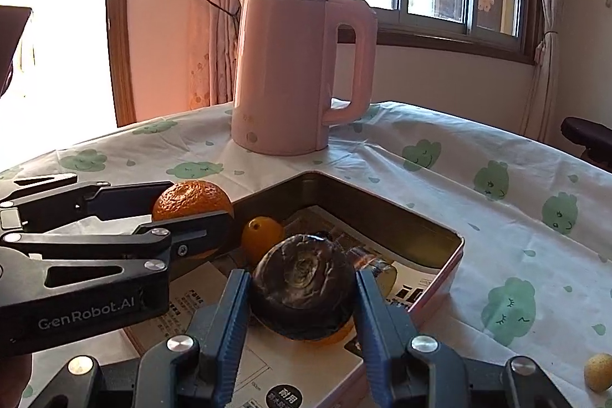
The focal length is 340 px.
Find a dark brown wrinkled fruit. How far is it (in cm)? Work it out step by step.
Pixel: (301, 295)
Endpoints: (293, 339), (315, 236)
Size in pixels = √((315 − 293)² + (339 − 236)²) = 105 px
Physical size ≈ 3.5 cm
Depth = focal length × physical size / size in pixels = 340 × 3.5 / 105 = 11.3 cm
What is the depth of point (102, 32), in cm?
86.9
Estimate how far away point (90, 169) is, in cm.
35.7
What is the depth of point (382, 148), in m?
0.435
